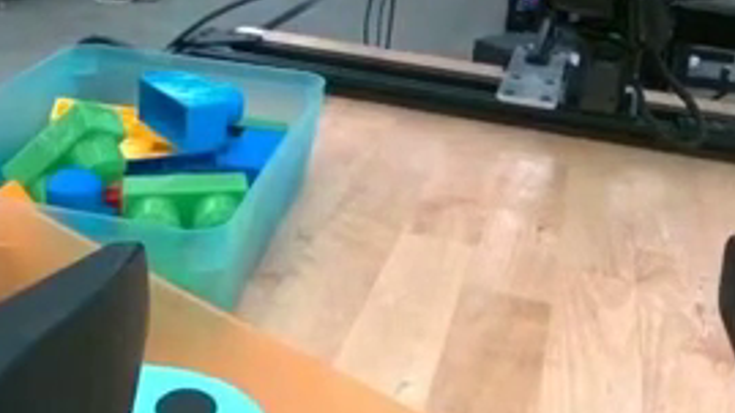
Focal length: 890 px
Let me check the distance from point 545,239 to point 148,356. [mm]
290 millimetres
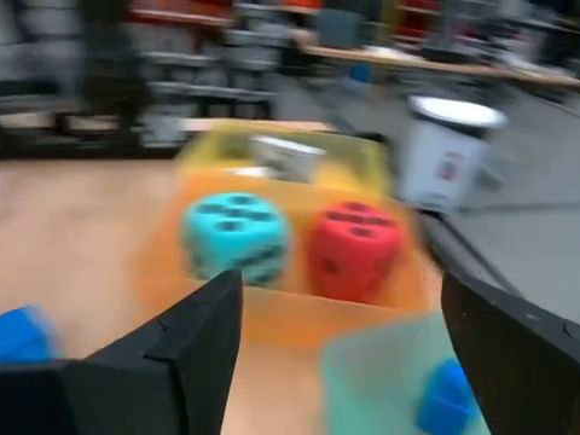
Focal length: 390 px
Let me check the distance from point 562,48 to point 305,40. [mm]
3580 millimetres
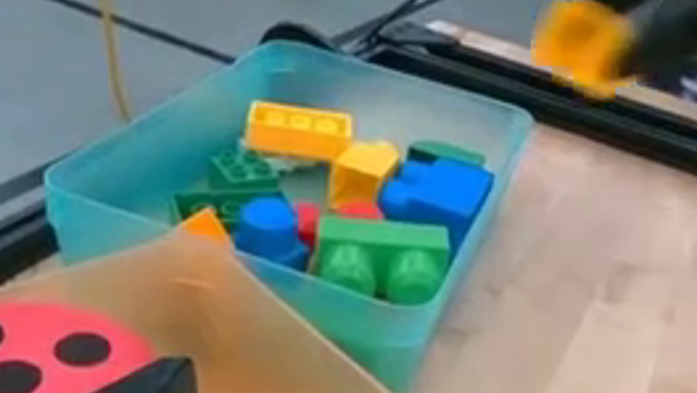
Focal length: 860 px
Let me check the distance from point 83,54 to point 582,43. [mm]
2614 millimetres
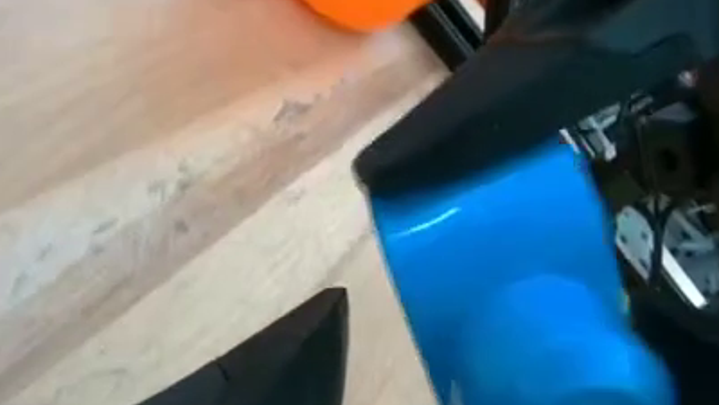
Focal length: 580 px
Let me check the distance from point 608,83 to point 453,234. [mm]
32 millimetres
